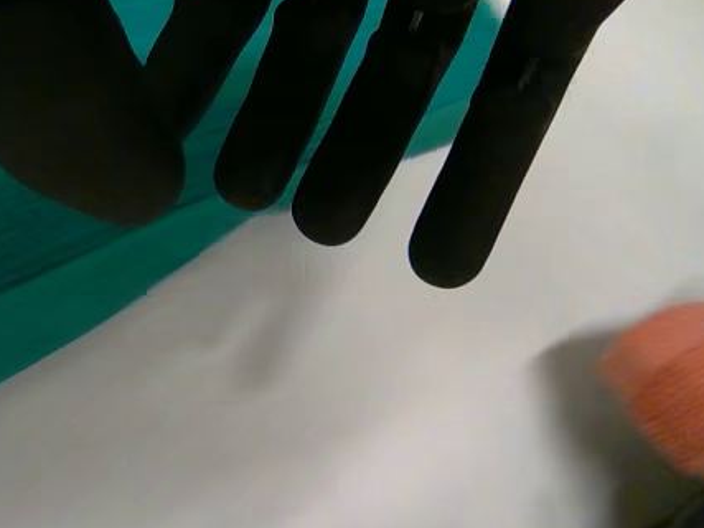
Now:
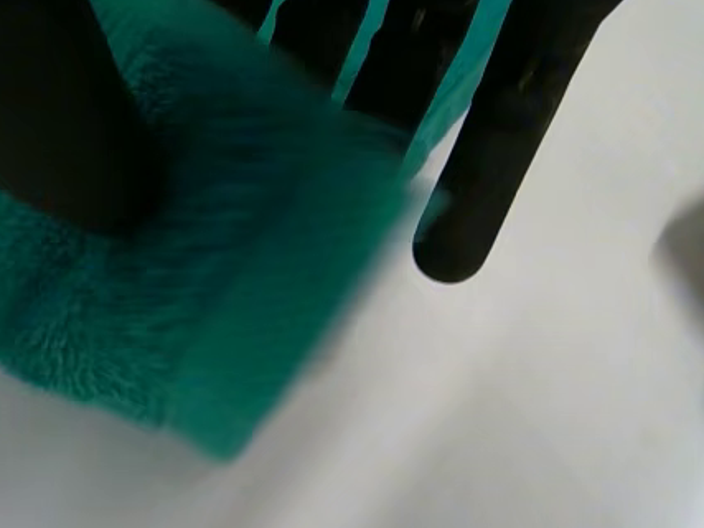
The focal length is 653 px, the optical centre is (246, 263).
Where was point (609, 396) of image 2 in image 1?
[425, 478]
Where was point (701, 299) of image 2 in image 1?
[566, 423]
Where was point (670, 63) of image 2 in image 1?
[623, 202]
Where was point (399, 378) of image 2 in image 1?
[208, 386]
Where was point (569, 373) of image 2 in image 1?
[391, 443]
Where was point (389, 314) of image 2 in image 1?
[223, 326]
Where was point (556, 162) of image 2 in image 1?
hidden
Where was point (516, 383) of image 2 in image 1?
[330, 432]
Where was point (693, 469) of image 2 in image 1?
out of view
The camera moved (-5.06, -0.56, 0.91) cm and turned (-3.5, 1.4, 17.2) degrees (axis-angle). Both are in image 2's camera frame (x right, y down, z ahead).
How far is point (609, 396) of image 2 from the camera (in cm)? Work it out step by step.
In image 1: (425, 478)
Lens distortion: small
Corrected for the turn = (425, 478) rotated by (3.5, -1.4, -17.2) degrees = (454, 375)
Parallax in x = 454 - 609 = -155 px
Pixels from centre = 454 - 246 = 208 px
Depth = (focal length · move right - pixels from centre · move ahead) / parallax = (653 · (-5.06) - 208 · 0.91) / (-155) = (-3304.18 - 189.28) / (-155) = -3493.46 / (-155) = 22.5 cm
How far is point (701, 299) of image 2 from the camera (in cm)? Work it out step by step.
In image 1: (566, 423)
Lens distortion: small
Corrected for the turn = (566, 423) rotated by (3.5, -1.4, -17.2) degrees = (570, 283)
Parallax in x = 570 - 701 = -131 px
Pixels from centre = 570 - 246 = 324 px
Depth = (focal length · move right - pixels from centre · move ahead) / parallax = (653 · (-5.06) - 324 · 0.91) / (-131) = (-3304.18 - 294.84) / (-131) = -3599.02 / (-131) = 27.5 cm
